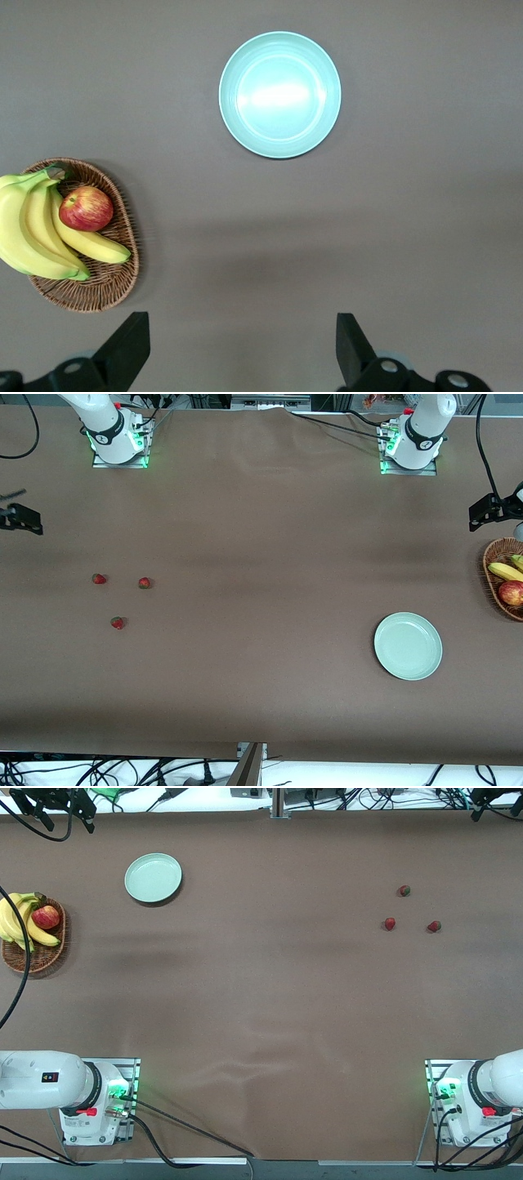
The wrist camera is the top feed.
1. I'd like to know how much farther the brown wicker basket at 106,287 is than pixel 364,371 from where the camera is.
0.471 metres
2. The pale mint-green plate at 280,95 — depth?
0.526 metres
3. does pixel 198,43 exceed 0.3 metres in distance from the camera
Yep
